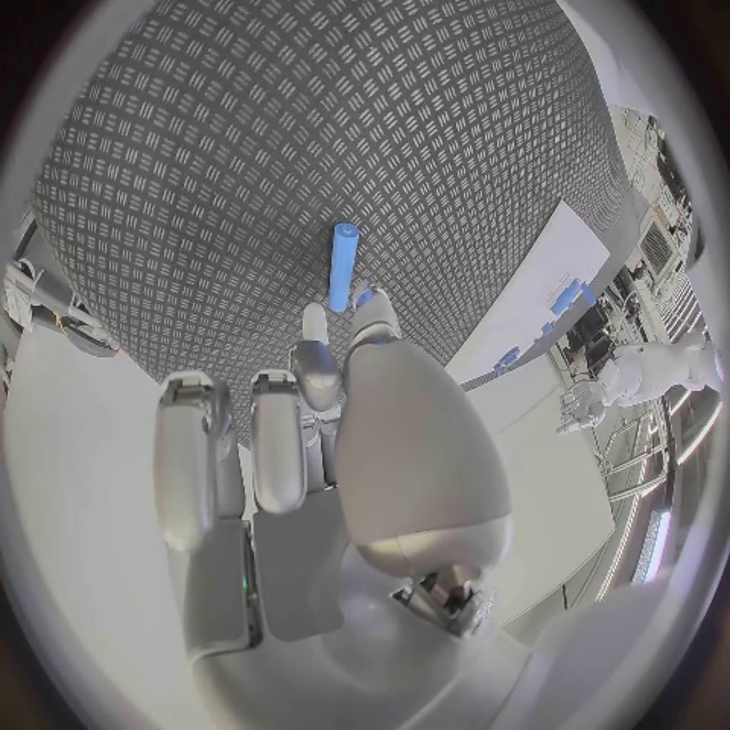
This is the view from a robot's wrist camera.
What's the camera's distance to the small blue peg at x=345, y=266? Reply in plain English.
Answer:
The range from the camera to the small blue peg at x=345, y=266 is 118 mm.
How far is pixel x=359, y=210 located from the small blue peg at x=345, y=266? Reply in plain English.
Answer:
distance from pixel x=359, y=210 to the small blue peg at x=345, y=266 is roughly 28 mm
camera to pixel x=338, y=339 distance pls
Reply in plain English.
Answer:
The distance between the lens and pixel x=338, y=339 is 197 mm.
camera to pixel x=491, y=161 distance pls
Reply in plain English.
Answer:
The camera is separated from pixel x=491, y=161 by 93 mm.
